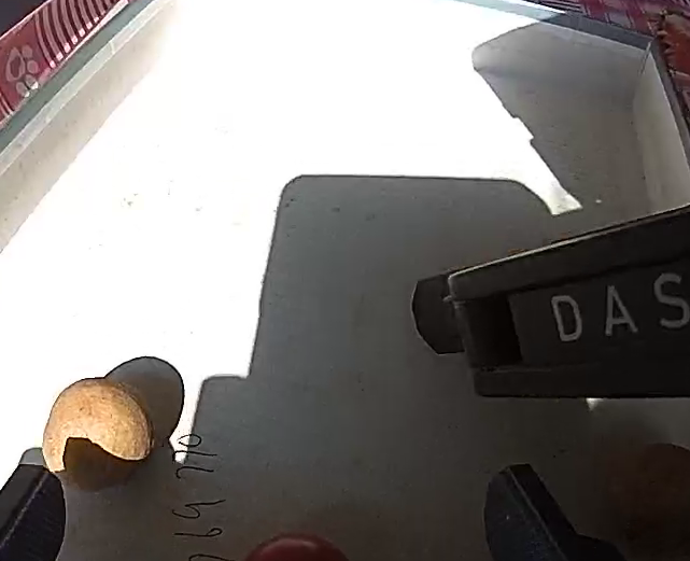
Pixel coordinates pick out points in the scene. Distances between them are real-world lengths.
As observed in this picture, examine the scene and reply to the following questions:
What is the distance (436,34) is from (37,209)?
17.2cm

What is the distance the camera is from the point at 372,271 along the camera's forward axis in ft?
0.61

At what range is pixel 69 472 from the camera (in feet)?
0.41

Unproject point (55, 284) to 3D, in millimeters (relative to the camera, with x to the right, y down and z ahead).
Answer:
(-81, 1, 175)

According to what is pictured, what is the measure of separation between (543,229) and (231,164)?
0.337ft

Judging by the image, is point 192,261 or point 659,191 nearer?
point 192,261

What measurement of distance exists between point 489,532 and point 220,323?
0.295ft

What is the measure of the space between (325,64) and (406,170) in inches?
2.89

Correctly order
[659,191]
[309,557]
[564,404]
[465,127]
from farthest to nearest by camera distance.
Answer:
1. [465,127]
2. [659,191]
3. [564,404]
4. [309,557]

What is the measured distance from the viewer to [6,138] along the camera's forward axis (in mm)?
173

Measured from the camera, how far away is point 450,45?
264 millimetres

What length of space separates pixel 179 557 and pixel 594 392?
95mm

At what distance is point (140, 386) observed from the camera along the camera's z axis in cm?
15.6

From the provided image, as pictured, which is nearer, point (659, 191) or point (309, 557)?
point (309, 557)

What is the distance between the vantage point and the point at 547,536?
90 millimetres

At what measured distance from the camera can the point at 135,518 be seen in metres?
0.13

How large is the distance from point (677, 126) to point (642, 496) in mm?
137

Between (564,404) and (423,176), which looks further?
(423,176)

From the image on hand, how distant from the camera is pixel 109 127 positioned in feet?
0.73

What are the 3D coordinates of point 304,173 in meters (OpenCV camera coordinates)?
(-0.013, -0.035, 0.214)

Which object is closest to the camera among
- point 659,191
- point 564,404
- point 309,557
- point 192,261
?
point 309,557

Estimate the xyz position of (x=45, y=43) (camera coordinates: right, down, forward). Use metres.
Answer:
(-0.110, -0.090, 0.219)

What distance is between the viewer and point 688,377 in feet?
0.20
